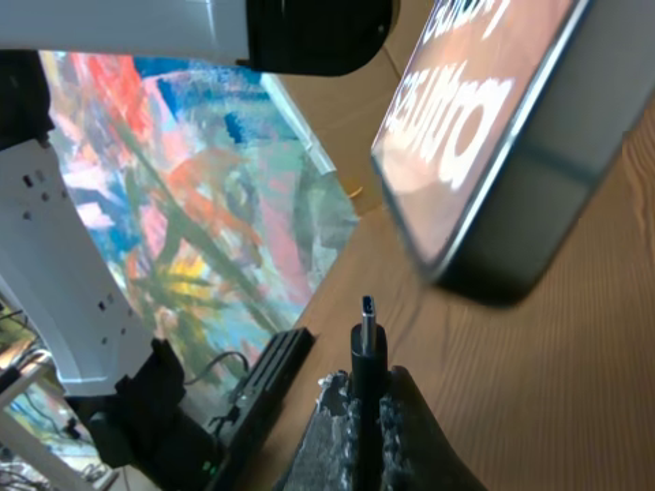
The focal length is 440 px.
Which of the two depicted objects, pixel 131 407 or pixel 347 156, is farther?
pixel 347 156

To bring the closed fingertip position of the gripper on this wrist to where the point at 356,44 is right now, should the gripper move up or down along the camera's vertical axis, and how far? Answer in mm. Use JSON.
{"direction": "up", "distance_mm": 120}

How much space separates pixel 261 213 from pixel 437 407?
0.732 meters

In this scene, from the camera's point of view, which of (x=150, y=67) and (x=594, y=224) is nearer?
(x=594, y=224)

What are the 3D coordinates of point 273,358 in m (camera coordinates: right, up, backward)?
(-0.068, -0.144, -0.573)

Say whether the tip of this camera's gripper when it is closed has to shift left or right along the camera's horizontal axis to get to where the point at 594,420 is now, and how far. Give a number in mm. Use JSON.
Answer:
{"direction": "right", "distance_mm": 171}

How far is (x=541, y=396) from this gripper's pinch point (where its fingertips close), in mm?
284

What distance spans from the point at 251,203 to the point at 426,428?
982 mm

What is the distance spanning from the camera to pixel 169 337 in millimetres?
1508

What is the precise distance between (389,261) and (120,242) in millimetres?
954

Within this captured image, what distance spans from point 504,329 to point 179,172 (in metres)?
0.866

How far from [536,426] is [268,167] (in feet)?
2.475

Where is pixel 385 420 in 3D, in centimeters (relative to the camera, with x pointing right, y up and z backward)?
(1.0, -2.9, -7.3)

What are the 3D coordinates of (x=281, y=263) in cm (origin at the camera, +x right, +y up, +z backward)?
(-11.0, -4.5, -109.9)

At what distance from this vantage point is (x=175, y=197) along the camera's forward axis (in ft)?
3.639

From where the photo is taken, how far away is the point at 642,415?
26.7 cm

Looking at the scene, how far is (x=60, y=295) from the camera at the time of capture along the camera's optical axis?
1.097ft

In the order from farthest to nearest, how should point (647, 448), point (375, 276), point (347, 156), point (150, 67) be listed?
point (150, 67)
point (347, 156)
point (375, 276)
point (647, 448)

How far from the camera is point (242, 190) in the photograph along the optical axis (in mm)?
1010

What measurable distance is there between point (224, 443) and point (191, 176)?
0.724 metres

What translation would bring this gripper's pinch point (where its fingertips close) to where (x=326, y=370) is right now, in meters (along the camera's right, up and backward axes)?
(-0.006, -0.109, -0.418)

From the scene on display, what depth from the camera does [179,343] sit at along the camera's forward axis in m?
1.509

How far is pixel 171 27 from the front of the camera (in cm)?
20.1

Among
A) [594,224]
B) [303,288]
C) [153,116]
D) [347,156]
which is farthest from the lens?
[303,288]

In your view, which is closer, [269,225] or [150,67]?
[150,67]

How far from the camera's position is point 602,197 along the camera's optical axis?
0.475 metres

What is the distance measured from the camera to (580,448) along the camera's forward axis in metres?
0.274
